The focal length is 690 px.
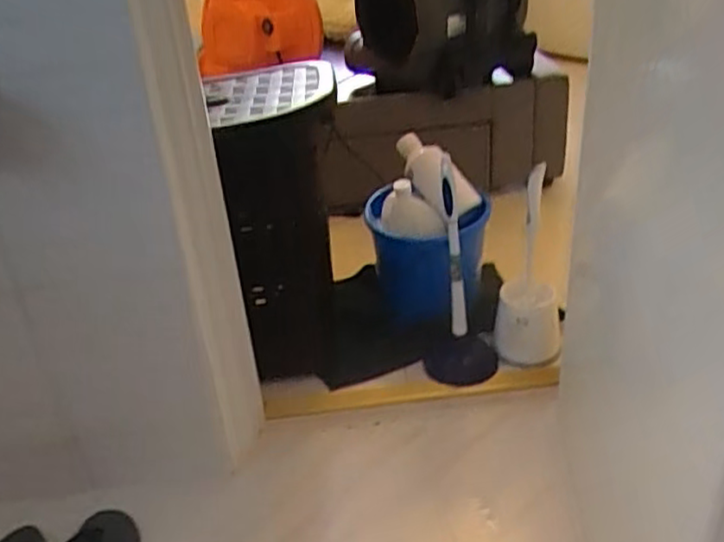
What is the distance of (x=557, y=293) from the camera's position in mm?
1281

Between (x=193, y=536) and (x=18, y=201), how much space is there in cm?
60.7

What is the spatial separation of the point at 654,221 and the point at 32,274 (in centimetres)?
106.0

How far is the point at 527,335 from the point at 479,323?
95mm

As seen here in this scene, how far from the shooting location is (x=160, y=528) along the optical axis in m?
1.188

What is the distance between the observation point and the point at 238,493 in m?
1.186

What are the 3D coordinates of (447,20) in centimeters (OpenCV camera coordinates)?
(18.3, -54.1, 148.1)

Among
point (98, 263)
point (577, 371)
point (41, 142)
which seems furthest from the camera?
point (577, 371)

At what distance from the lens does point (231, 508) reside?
1166 millimetres

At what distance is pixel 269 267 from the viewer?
146.2 centimetres

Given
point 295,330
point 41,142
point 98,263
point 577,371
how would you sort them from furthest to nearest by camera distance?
point 295,330 → point 577,371 → point 98,263 → point 41,142

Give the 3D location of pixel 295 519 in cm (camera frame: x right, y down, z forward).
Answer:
(-10.9, 41.1, 113.6)

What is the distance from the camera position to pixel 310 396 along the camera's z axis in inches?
51.21

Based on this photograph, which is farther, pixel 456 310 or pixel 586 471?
pixel 456 310

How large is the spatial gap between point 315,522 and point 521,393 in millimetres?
439

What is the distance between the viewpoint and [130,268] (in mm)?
1049

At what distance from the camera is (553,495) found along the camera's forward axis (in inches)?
43.17

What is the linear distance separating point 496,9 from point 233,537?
125.0 cm

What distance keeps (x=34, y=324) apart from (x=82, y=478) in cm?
29.5

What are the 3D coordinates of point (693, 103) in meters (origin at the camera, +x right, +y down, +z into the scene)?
(0.593, -0.301, 1.230)

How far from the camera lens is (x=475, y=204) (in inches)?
52.87

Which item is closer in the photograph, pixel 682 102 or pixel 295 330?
pixel 682 102

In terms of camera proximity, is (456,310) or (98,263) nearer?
(98,263)
